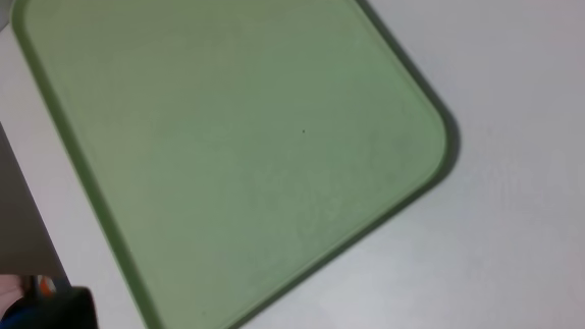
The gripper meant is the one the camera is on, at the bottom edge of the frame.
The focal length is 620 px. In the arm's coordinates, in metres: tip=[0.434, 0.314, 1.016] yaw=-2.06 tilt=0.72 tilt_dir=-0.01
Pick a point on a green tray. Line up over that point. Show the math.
Green tray: at (243, 121)
Spot straight below the gripper: (509, 318)
Offset right in the picture: about -0.184 m
Offset up in the picture: about 0.146 m
Picture right, in the arm's axes = (cos(yaw), sin(yaw)) = (cos(-2.06), sin(-2.06)) = (-0.470, -0.883)
Picture up, in the arm's axes = (-sin(yaw), cos(yaw)) = (0.883, -0.470)
Move = offset right * picture right + offset up * picture up = -0.184 * (-0.470, -0.883) + 0.146 * (0.883, -0.470) = (0.215, 0.094) m
Goal = tip + move = (0.434, 0.314) + (0.215, 0.094) = (0.649, 0.408) m
Length of the move = sqrt(0.215^2 + 0.094^2) = 0.235 m
Lined up to begin with (within 0.02 m)? 0.235 >= 0.02, so no
